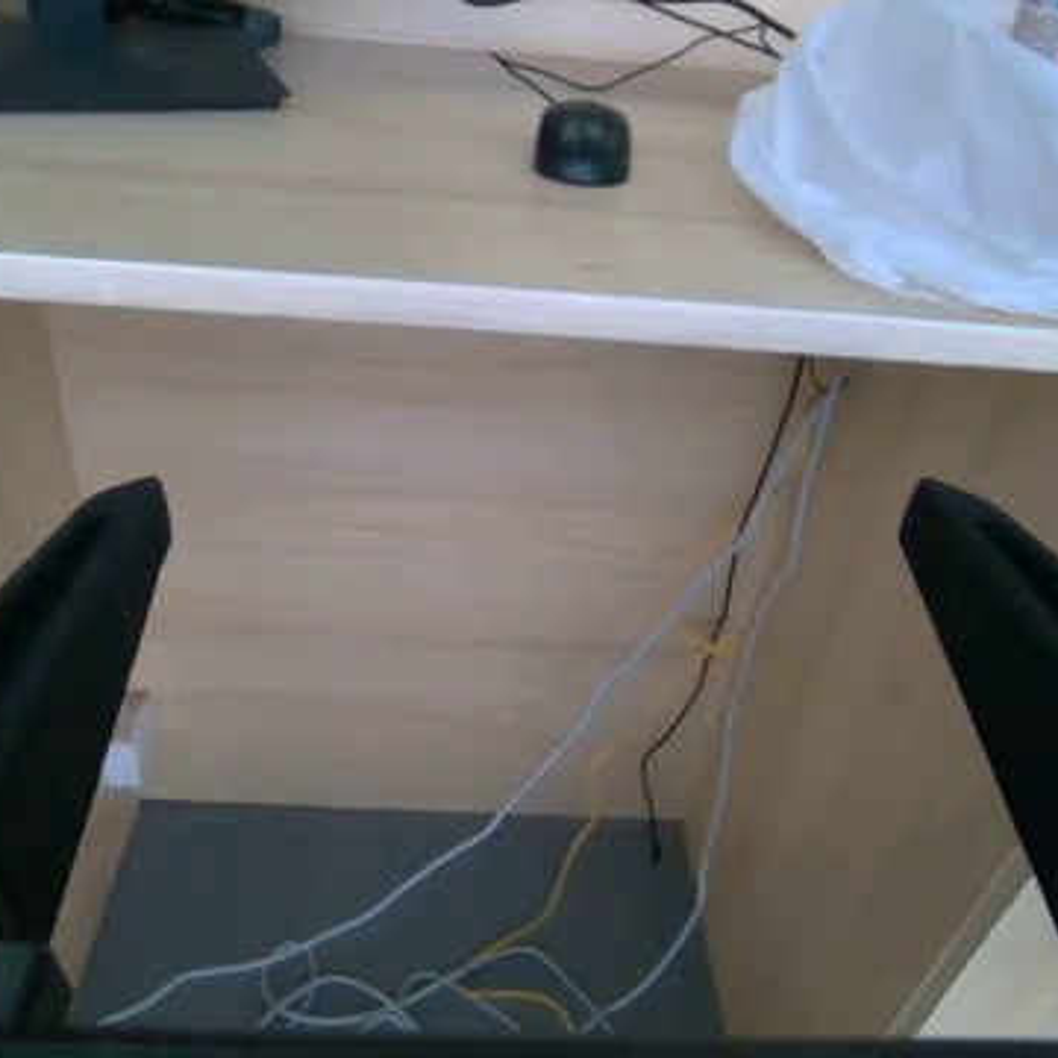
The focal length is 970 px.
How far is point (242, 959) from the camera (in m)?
1.11
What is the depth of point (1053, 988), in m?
0.68
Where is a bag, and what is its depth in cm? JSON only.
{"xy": [991, 186], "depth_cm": 35.1}
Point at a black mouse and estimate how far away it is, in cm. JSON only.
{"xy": [580, 157], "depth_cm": 48.4}
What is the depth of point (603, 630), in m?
1.07
